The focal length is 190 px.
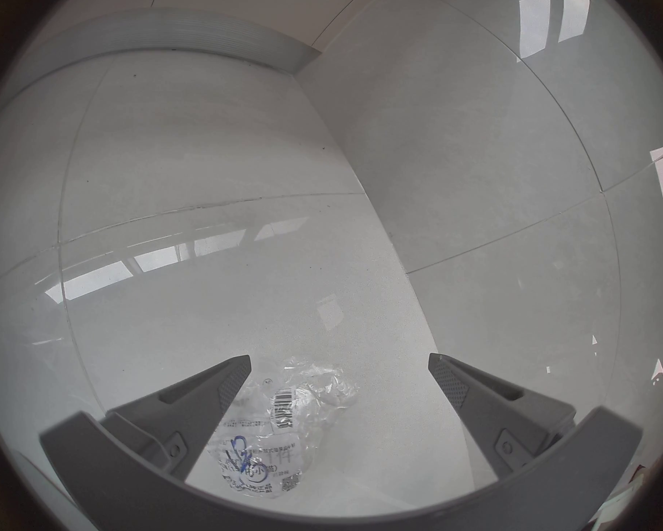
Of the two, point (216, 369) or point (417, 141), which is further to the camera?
point (417, 141)

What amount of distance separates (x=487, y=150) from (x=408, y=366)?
0.386 meters

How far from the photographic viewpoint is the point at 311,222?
0.260 meters

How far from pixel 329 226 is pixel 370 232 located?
0.101 metres

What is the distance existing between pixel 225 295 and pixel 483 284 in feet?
1.285

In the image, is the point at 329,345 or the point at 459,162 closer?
the point at 329,345

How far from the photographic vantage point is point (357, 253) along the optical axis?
0.302m

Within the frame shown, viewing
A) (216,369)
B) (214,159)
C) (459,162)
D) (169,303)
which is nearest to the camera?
(216,369)

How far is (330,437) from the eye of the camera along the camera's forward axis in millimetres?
169

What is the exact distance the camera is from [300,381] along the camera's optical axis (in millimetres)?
176

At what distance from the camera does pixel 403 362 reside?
11.33 inches

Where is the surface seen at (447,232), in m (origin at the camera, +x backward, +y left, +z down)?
(-0.303, -0.210, -0.058)

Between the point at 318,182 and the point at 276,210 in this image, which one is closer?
the point at 276,210

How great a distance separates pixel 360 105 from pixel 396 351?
1.601 feet

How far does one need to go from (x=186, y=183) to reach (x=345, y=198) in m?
0.252

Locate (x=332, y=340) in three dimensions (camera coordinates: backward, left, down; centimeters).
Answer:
(-21.8, -0.1, 9.0)

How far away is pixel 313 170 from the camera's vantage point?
0.995 feet

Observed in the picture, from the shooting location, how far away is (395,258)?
0.375m

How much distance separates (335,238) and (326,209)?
0.050 m

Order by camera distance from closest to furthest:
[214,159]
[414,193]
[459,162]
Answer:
1. [214,159]
2. [459,162]
3. [414,193]

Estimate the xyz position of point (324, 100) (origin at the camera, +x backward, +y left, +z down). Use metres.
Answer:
(-0.370, 0.018, -0.407)

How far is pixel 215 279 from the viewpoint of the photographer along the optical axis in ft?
0.523

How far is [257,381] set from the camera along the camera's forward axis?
0.152 metres
